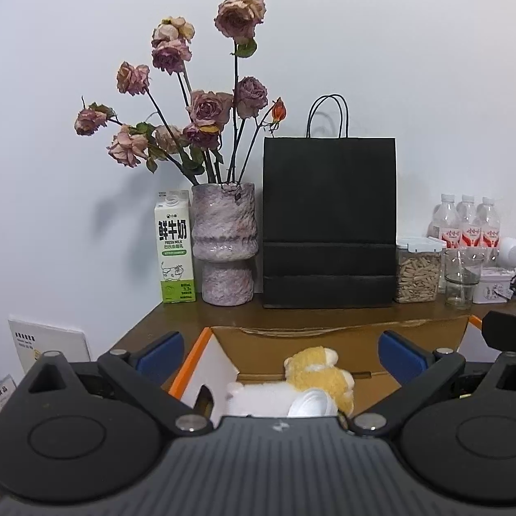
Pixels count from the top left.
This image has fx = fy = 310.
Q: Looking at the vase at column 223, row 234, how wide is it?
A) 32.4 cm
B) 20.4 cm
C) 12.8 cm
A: C
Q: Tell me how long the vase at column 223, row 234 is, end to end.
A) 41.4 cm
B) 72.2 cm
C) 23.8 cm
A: C
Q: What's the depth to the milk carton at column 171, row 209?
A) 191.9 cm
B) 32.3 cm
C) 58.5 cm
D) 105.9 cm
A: C
